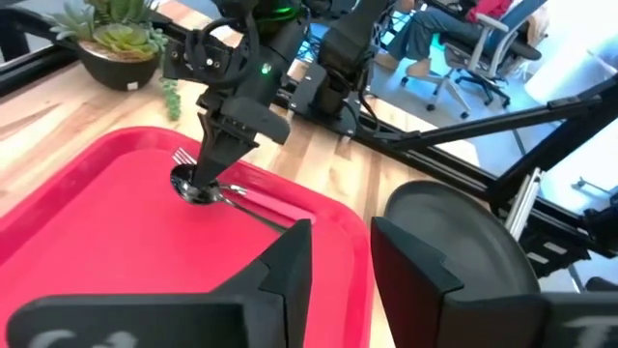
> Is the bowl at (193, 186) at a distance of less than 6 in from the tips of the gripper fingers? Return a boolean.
False
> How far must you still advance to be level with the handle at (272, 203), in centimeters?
26.8 cm in the pointing direction.
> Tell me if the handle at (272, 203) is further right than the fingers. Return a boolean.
False
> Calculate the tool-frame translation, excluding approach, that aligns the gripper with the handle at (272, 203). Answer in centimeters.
Shift 6.1 cm to the left and 11.2 cm down.
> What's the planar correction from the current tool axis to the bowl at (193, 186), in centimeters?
In the gripper's frame, pointing the fingers straight at the bowl at (193, 186) calls for a shift of 13.4 cm to the left and 6.4 cm down.
